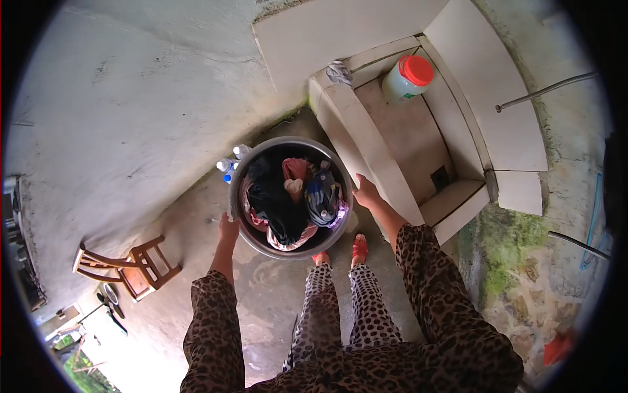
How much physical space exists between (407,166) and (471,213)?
42.3 centimetres

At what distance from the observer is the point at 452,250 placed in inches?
46.74

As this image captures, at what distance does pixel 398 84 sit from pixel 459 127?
0.38 meters

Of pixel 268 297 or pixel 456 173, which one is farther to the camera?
pixel 268 297

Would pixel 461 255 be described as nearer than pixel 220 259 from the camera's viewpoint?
No

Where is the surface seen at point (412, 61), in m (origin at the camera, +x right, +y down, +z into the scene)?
(0.416, -0.510, 0.647)

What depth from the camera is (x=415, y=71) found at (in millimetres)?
652

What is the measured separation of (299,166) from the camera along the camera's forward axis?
65.7 centimetres

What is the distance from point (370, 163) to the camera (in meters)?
0.72

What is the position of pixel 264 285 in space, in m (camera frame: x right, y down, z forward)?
(-0.294, 0.624, 1.111)

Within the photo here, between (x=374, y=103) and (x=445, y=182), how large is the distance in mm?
618

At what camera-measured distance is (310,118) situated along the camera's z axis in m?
1.09

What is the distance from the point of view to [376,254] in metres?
1.17

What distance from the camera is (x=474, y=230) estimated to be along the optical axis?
3.765 feet

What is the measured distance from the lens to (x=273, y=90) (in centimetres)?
69.8

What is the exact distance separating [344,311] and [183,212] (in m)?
1.23

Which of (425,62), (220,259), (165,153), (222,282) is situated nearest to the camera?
(222,282)

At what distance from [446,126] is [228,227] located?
106.6 centimetres

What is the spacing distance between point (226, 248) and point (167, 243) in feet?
3.26

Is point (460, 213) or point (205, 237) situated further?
point (205, 237)

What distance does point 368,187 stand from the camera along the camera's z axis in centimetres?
57.0

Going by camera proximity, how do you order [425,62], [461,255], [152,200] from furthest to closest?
[461,255] → [152,200] → [425,62]

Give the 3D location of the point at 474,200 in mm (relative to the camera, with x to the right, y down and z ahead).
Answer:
(792, 78, 750)
